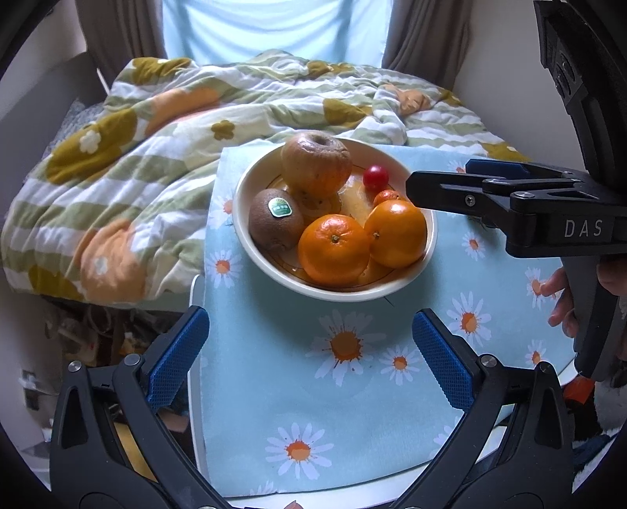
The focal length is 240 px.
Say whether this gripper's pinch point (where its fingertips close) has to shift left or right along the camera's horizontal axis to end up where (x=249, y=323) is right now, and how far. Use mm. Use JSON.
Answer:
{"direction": "left", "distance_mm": 52}

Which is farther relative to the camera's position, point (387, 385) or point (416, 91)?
point (416, 91)

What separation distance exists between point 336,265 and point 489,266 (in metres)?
0.207

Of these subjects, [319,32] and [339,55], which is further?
[339,55]

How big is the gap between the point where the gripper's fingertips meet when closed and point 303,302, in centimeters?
7.6

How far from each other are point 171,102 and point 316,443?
32.72 inches

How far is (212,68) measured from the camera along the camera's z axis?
1.998 feet

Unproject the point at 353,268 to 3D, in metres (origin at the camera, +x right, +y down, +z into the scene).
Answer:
(0.031, 0.022, 0.179)

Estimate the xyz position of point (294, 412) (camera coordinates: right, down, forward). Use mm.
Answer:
(-14, 136, 153)

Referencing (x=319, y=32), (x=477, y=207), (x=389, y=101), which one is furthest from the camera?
(x=319, y=32)

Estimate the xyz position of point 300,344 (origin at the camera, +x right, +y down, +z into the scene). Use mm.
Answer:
(-9, 86, 185)

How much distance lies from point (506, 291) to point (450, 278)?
0.092m

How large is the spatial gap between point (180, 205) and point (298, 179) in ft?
1.101

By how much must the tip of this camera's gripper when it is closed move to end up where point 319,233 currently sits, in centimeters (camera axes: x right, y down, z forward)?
(0.6, -3.9, 5.1)

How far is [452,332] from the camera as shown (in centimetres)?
19.4

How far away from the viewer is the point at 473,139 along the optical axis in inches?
26.84

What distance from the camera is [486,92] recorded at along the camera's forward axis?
83.5cm

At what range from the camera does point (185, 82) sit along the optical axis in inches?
23.29

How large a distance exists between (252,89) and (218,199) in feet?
2.173

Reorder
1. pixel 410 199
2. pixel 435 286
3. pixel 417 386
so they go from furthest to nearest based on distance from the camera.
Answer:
pixel 435 286 → pixel 417 386 → pixel 410 199

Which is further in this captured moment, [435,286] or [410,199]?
[435,286]

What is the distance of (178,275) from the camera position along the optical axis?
0.396 meters

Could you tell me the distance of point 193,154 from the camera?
541 mm

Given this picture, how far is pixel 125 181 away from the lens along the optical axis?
1.544 ft

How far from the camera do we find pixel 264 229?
196 millimetres

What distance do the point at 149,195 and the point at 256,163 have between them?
0.426 m

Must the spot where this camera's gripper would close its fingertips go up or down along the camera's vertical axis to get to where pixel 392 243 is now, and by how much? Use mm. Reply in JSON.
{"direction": "up", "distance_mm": 32}
